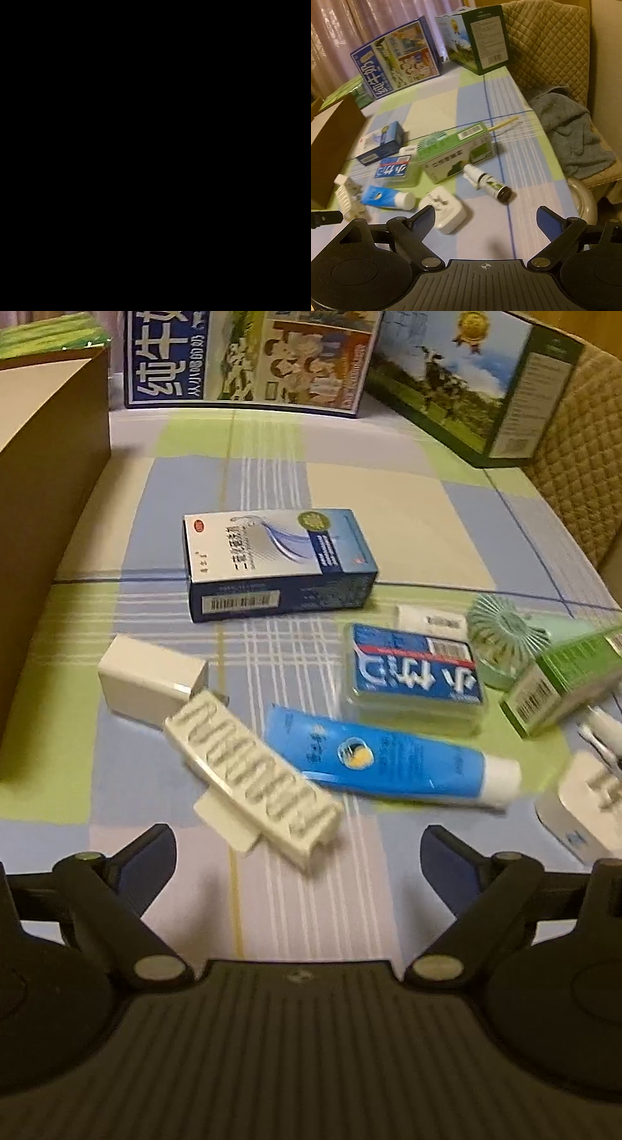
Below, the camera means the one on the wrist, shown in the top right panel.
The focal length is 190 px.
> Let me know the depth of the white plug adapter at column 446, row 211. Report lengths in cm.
23.9 centimetres
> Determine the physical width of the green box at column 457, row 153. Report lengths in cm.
5.8 centimetres
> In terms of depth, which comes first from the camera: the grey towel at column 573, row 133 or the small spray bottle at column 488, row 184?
the small spray bottle
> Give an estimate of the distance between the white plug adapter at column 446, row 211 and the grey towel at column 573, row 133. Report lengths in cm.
59.1 centimetres
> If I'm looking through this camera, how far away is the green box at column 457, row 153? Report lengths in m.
0.284 metres
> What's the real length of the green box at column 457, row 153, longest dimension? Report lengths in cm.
11.6 centimetres
